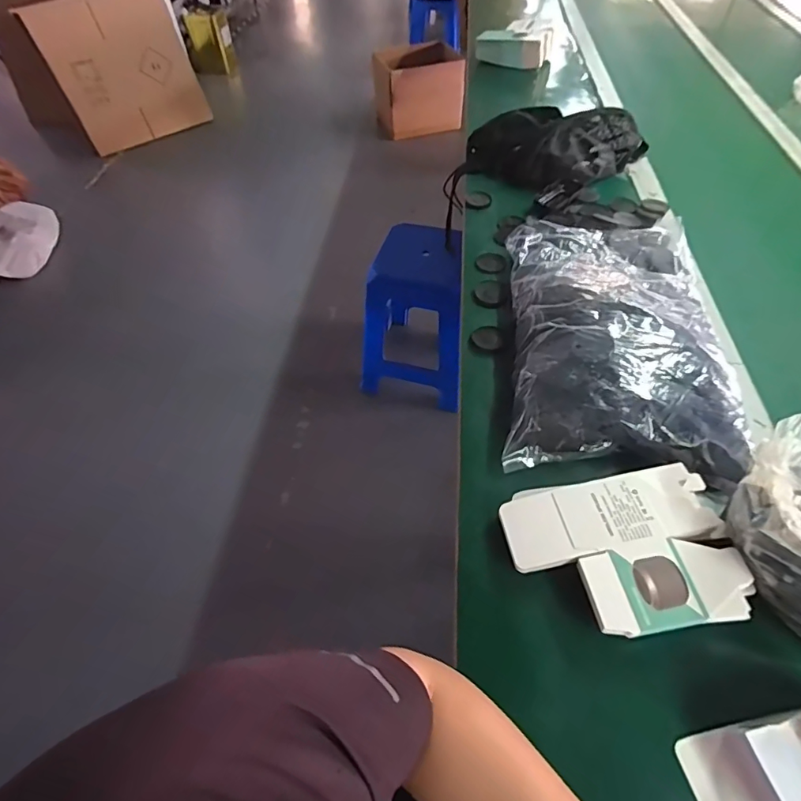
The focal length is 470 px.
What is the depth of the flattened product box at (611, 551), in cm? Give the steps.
Opposite edges: (512, 563), (724, 524)
Physical span ≈ 21.6 cm
Apparent span = √((724 - 512)² + (563 - 524)²) = 216 px
Distance = focal length · physical span / apparent span = 470 · 21.6 / 216 = 47.0 cm
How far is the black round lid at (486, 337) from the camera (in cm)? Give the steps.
Opposite edges: (469, 339), (503, 339)
Physical span ≈ 5.1 cm
Apparent span = 503 - 469 = 34 px
Distance = focal length · physical span / apparent span = 470 · 5.1 / 34 = 70.5 cm
